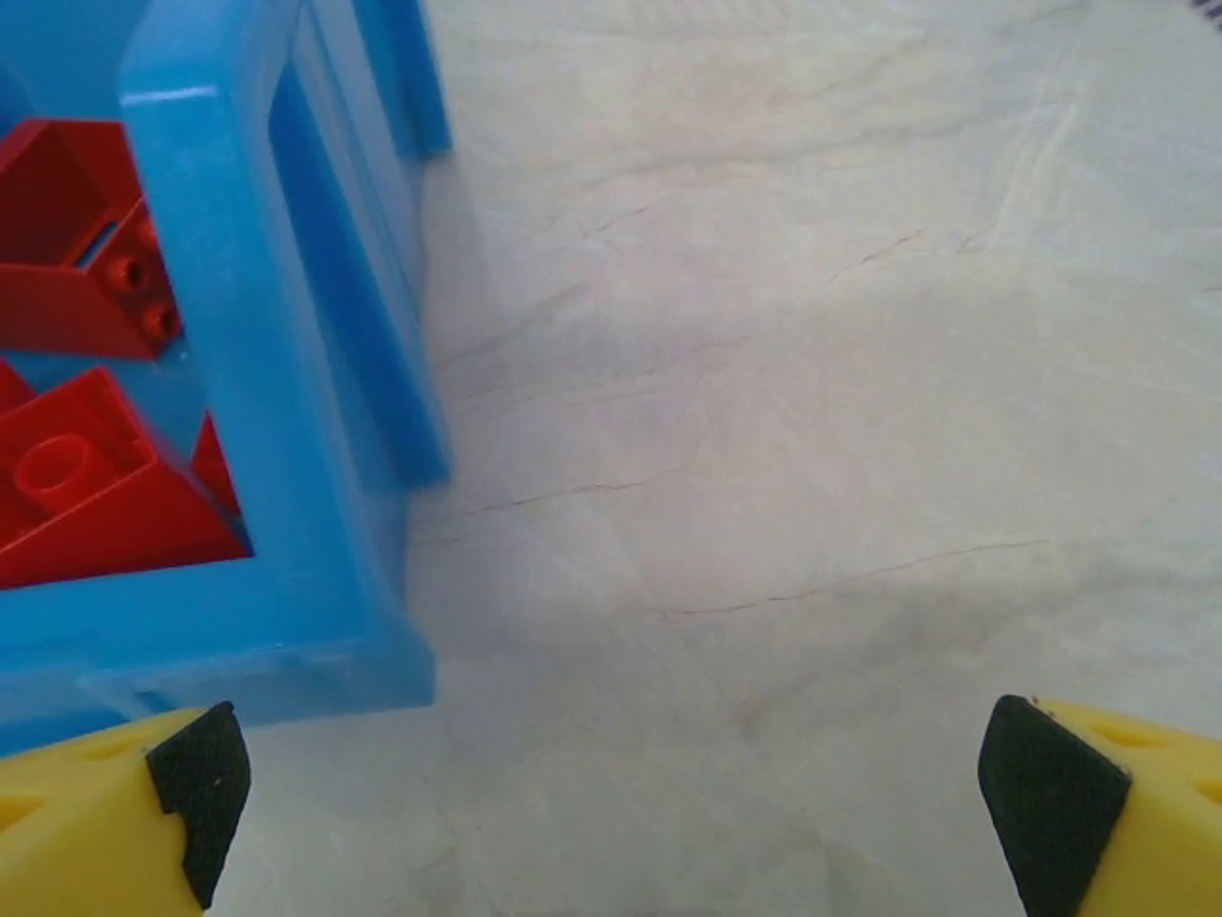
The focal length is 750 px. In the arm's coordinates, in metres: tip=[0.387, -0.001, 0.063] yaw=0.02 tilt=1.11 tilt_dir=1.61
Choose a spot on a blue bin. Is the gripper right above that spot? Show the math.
Blue bin: at (287, 119)
Going straight down, the gripper lands at: (626, 829)
Gap right in the image: about -0.042 m
Gap up in the image: about 0.070 m
Image right, in the arm's axes = (cos(yaw), sin(yaw)) = (cos(0.02), sin(0.02)) = (1.000, 0.020)
Image up, in the arm's axes = (-sin(yaw), cos(yaw)) = (-0.020, 1.000)
Move = gap right * image right + gap up * image up = -0.042 * (1.000, 0.020) + 0.070 * (-0.020, 1.000) = (-0.043, 0.069) m
New position = tip + move = (0.387, -0.001) + (-0.043, 0.069) = (0.344, 0.068) m
Length of the move = sqrt((-0.043)^2 + 0.069^2) = 0.081 m
Lined up (within 0.02 m)? 0.081 >= 0.02, so no
